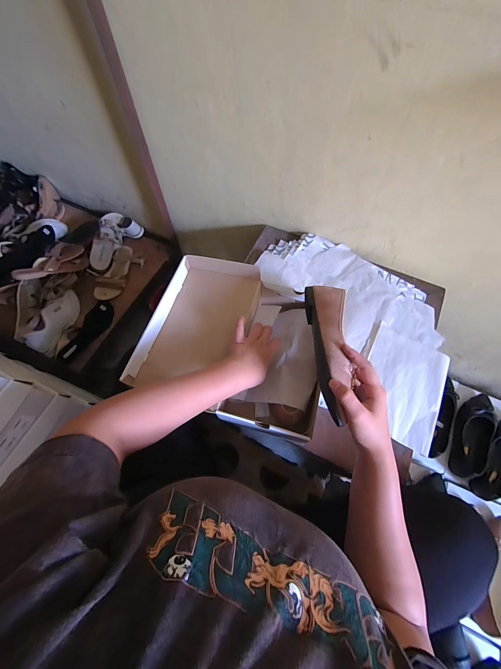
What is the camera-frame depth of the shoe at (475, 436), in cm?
75.9
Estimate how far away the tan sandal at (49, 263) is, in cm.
87.6
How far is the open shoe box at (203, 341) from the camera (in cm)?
54.2
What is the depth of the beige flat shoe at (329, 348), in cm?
41.7
